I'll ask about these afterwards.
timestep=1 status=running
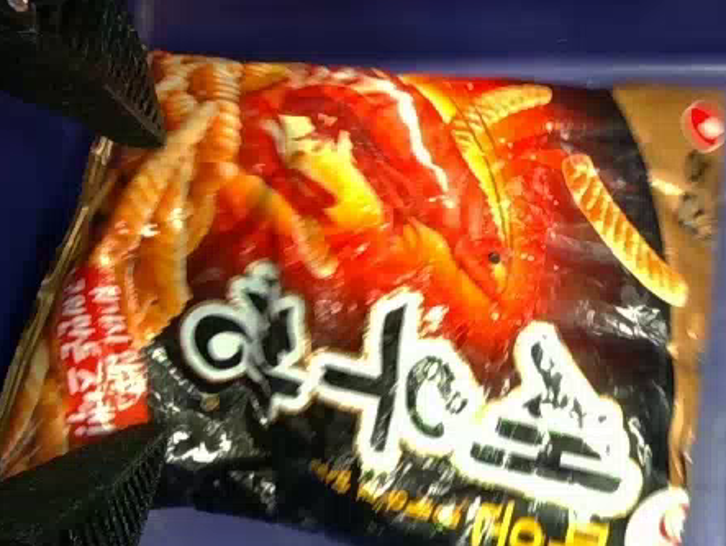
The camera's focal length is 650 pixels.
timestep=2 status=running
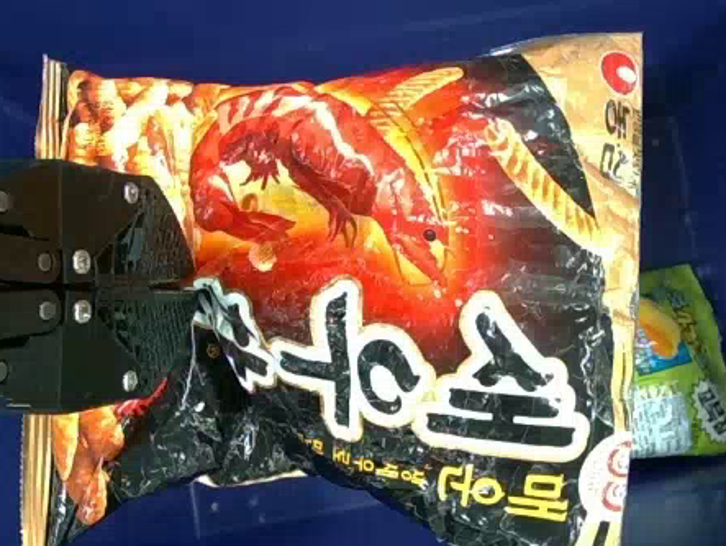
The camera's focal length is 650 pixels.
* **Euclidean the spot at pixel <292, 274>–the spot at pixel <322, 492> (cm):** 16.4
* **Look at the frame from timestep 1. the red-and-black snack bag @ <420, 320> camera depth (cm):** 17.7
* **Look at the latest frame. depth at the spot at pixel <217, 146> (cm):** 17.1
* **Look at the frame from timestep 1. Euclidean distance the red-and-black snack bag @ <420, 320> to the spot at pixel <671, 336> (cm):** 7.1
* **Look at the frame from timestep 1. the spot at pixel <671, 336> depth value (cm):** 17.5
